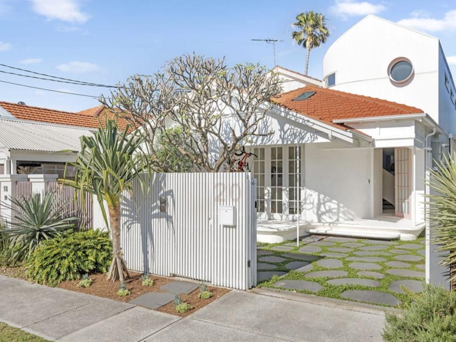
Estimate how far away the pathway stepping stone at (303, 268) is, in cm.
728.5
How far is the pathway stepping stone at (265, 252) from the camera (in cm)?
885.9
